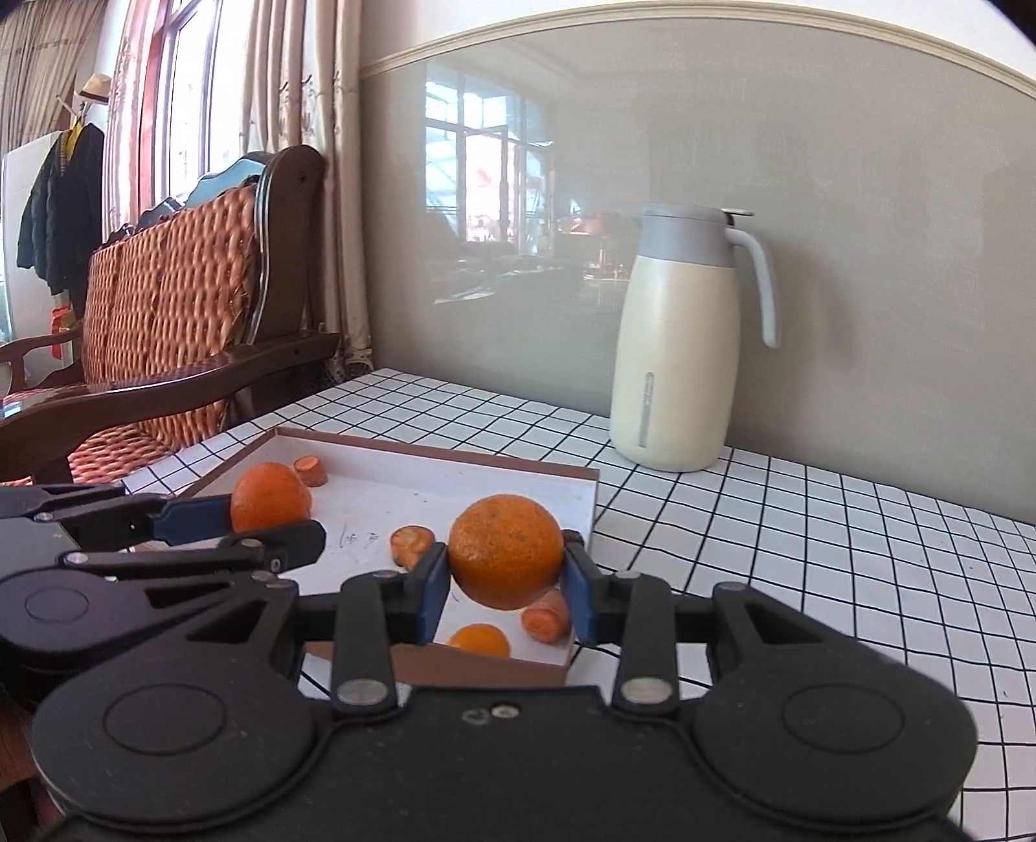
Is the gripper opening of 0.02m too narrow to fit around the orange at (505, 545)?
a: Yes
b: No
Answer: a
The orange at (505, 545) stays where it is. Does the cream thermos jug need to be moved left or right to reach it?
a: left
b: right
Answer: a
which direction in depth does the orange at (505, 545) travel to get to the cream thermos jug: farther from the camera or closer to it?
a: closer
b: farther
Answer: b
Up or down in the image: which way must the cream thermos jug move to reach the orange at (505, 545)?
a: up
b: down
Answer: b
